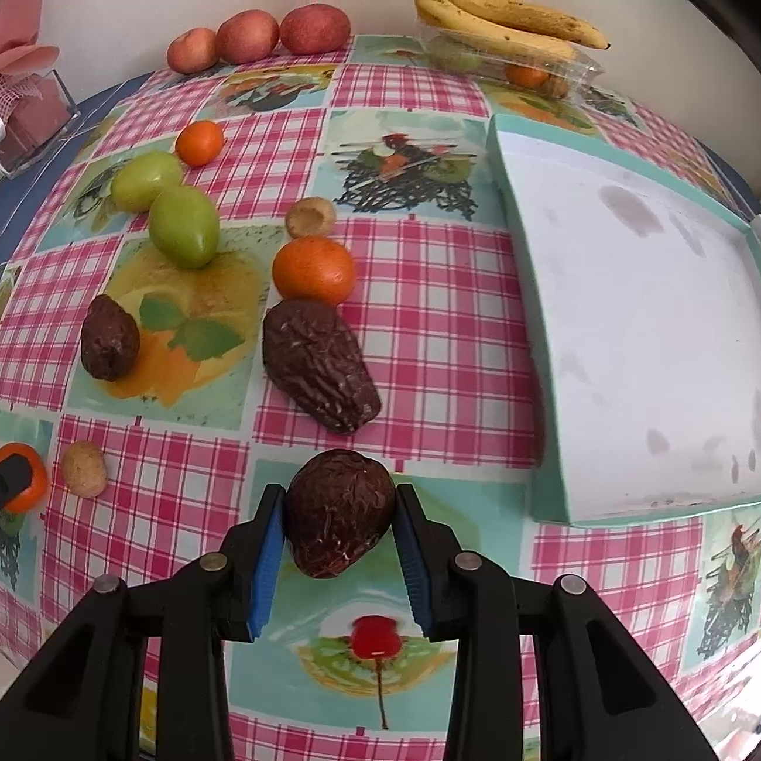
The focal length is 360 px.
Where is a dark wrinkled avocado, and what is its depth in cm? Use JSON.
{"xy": [338, 517], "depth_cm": 10.3}
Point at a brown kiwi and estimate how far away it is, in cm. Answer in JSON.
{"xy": [311, 218], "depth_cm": 15.4}
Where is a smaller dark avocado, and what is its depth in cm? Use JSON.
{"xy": [110, 346], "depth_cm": 13.8}
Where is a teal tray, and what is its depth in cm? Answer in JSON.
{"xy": [548, 410], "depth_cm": 11.2}
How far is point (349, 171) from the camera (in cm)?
18.5
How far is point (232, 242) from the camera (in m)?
0.177
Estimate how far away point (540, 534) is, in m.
0.124
